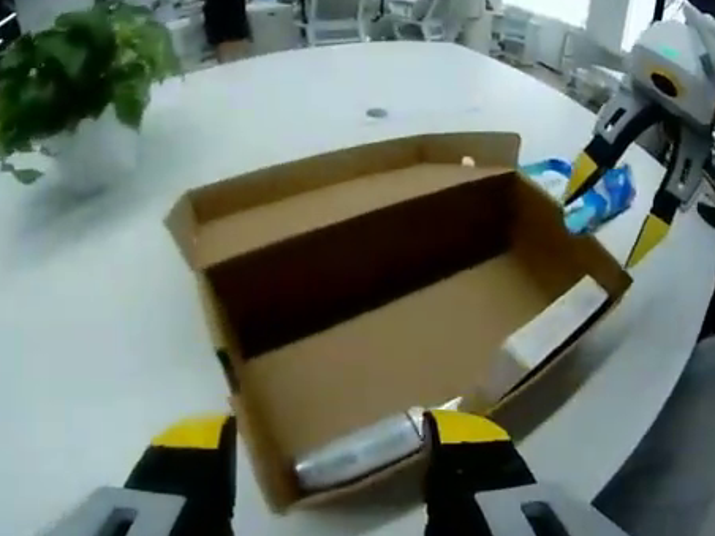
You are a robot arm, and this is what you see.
> Is the spot at pixel (546,317) farther from the camera than the spot at pixel (310,372)?
1. Yes 2. No
2
> Let me know the depth of the spot at pixel (310,35).
1. 767.1 cm 2. 409.2 cm 3. 116.4 cm 4. 218.3 cm
4
> From the camera, how far is the spot at pixel (89,405)?
1. 9.7 cm 2. 20.4 cm
2
> Estimate the camera's range to the spot at pixel (176,24).
1. 207.4 cm 2. 329.6 cm 3. 130.5 cm 4. 82.1 cm
1
